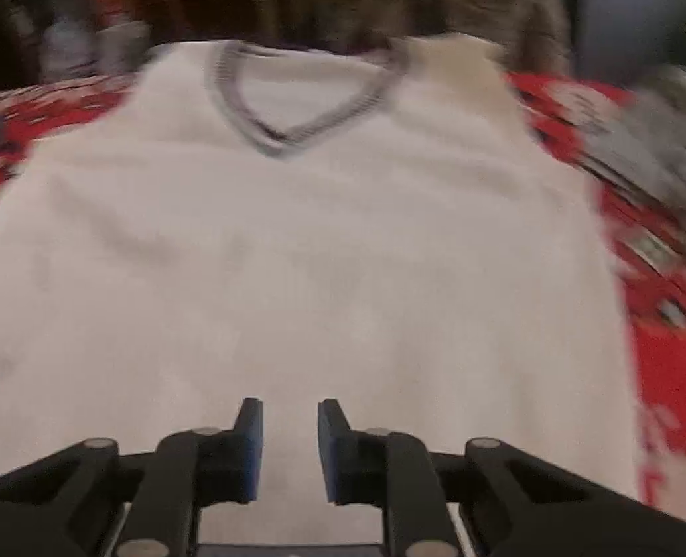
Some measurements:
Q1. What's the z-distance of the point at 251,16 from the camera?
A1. 1.599 m

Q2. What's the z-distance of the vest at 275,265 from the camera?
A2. 0.266 m

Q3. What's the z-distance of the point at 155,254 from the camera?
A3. 0.278 m

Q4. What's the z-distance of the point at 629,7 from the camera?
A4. 1.159 m

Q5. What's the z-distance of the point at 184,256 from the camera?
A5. 0.275 m

